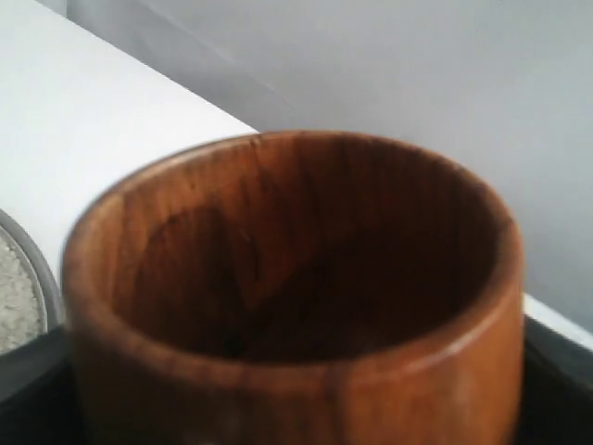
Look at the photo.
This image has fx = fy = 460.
1. The surface at (317, 35) is how far from the surface at (507, 75) (centimeters)? Return JSON.
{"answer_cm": 19.5}
2. Need the farther of the surface at (536, 44) and the surface at (483, 170) from the camera. Return JSON.
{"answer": "surface at (483, 170)"}
3. How far from the camera would you say the surface at (317, 35) is (centimeters)? Return JSON.
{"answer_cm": 49.3}
4. Distance of the surface at (383, 44) from the lens (centimeters)? Return JSON.
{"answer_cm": 46.5}
5. Checking: how far is the surface at (574, 33) from the surface at (536, 44) (centimeters)? Return JSON.
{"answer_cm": 3.0}
6. how far is it the surface at (383, 44) to the surface at (483, 170)
Answer in centimeters. Return JSON.
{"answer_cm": 16.7}
7. Looking at this photo, what's the depth of the surface at (574, 33) (centimeters)? Return JSON.
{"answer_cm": 39.0}
